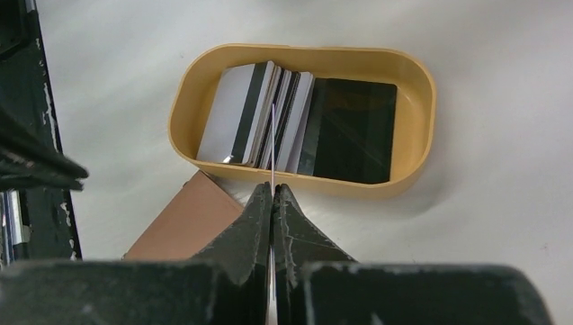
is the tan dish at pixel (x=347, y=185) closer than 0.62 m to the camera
yep
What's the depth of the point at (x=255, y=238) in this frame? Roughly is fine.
0.09 m
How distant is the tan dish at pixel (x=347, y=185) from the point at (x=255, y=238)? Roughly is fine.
0.17 m
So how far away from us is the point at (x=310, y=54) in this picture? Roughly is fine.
0.29 m
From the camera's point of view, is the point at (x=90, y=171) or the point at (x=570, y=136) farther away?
the point at (x=90, y=171)
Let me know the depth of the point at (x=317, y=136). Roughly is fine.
0.29 m
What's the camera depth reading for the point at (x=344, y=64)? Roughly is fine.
0.29 m
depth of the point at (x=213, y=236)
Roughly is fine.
0.28 m
